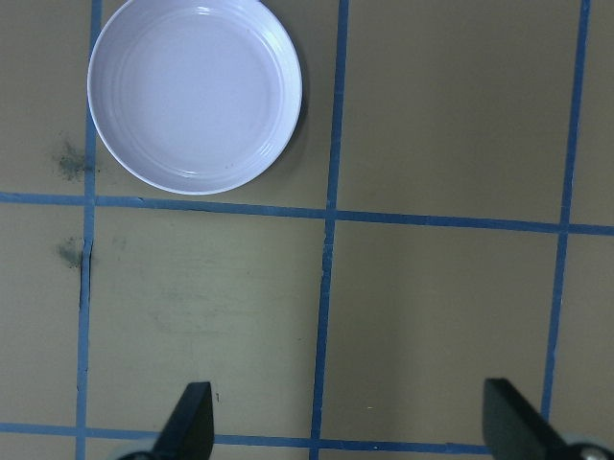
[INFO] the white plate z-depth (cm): 43.2
